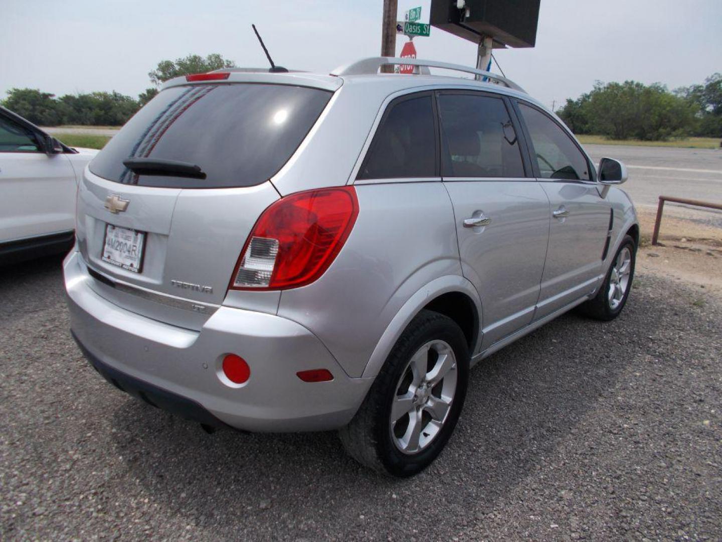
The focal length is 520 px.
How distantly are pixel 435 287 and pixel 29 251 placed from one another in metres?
3.91

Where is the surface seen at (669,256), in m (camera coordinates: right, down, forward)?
(4.02, -0.19, 6.77)

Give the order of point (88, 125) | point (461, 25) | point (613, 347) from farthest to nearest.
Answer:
point (88, 125)
point (461, 25)
point (613, 347)

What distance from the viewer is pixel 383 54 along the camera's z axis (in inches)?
288

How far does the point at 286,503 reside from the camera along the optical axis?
7.06 feet

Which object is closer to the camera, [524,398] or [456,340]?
[456,340]

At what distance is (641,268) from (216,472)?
222 inches

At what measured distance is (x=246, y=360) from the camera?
1756 millimetres

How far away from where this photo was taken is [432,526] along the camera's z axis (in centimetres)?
207

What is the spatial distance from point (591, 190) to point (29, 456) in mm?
3647

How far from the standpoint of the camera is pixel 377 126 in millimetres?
2102

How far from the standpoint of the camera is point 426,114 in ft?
7.94

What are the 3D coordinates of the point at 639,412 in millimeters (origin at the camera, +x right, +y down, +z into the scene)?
(1602, 816, 2992)

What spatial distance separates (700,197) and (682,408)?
11.4 meters

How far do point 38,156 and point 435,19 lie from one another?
4899 mm

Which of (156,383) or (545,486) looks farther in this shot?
(545,486)

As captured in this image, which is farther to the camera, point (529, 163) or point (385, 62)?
point (529, 163)

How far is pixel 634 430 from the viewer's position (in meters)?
2.81

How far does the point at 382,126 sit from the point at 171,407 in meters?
1.37

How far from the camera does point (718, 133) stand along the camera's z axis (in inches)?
2714

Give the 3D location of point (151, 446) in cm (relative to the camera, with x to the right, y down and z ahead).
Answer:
(-99, 83, 245)

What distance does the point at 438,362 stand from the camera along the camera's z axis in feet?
7.85

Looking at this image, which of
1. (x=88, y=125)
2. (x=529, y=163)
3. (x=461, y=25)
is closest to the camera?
(x=529, y=163)
